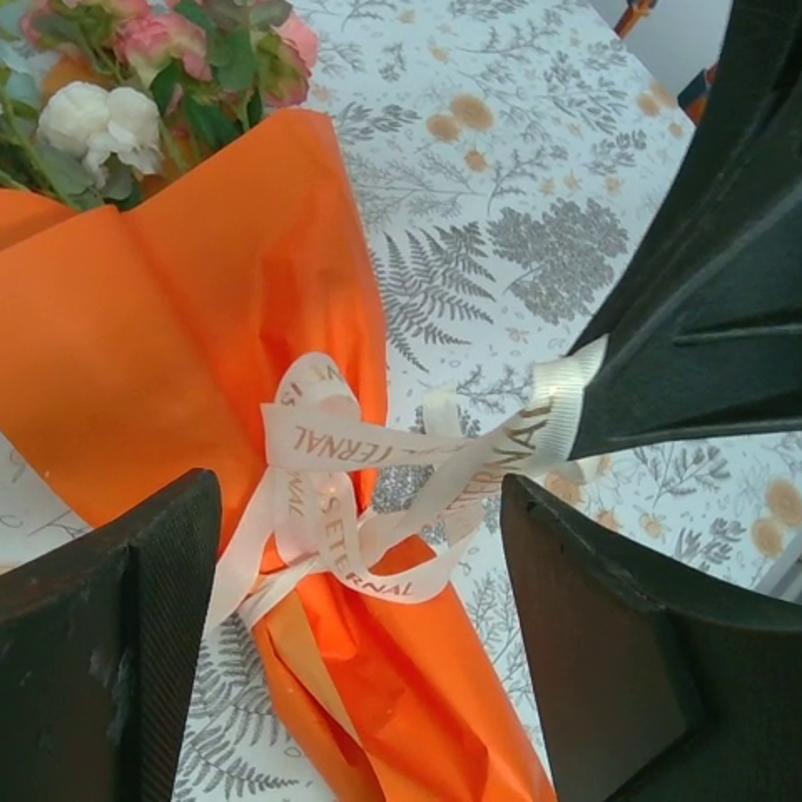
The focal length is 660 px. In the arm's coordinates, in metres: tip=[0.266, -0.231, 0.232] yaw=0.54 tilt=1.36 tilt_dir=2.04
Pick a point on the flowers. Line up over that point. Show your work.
Flowers: at (101, 126)
Going straight down, the gripper lands at: (238, 612)
Gap right in the image ≈ -0.107 m
Gap up in the image ≈ 0.260 m
Image right, in the arm's axes = (cos(yaw), sin(yaw)) = (cos(0.54), sin(0.54)) = (0.858, 0.514)
Image up, in the arm's axes = (-sin(yaw), cos(yaw)) = (-0.514, 0.858)
Move = gap right × image right + gap up × image up = -0.107 × (0.858, 0.514) + 0.260 × (-0.514, 0.858) = (-0.225, 0.168) m
Goal = tip + move = (0.266, -0.231) + (-0.225, 0.168) = (0.041, -0.063) m
Length of the move = √((-0.225)² + 0.168²) = 0.281 m
Lined up before the move (within 0.02 m)? 0.281 ≥ 0.02, so no
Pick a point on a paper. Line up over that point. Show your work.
Paper: at (142, 351)
Going straight down, the gripper lands at: (238, 612)
Gap right in the image ≈ -0.059 m
Gap up in the image ≈ 0.096 m
Image right, in the arm's axes = (cos(yaw), sin(yaw)) = (cos(0.54), sin(0.54)) = (0.858, 0.514)
Image up, in the arm's axes = (-sin(yaw), cos(yaw)) = (-0.514, 0.858)
Move = gap right × image right + gap up × image up = -0.059 × (0.858, 0.514) + 0.096 × (-0.514, 0.858) = (-0.100, 0.052) m
Goal = tip + move = (0.266, -0.231) + (-0.100, 0.052) = (0.166, -0.179) m
Length of the move = √((-0.100)² + 0.052²) = 0.113 m
Lined up before the move (within 0.02 m)? 0.113 ≥ 0.02, so no
